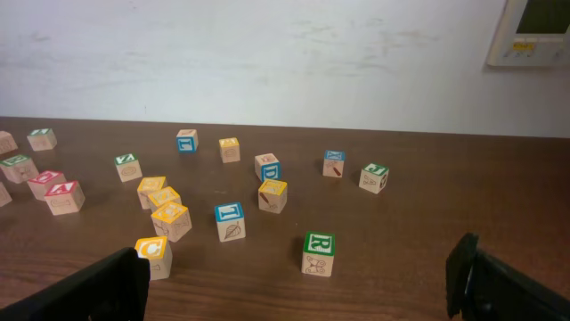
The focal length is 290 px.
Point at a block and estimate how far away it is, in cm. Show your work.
Pixel: (153, 246)
Edges: (149, 238), (163, 278)
Span in pixels = √((163 - 149)² + (278 - 238)²) = 42 px
True span ≈ 4.3 cm
Distance = focal length · true span / span in pixels = 290 · 4.3 / 42 = 29.7 cm
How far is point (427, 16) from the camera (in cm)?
51.7
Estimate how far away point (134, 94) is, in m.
0.628
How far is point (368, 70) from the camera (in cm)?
57.3
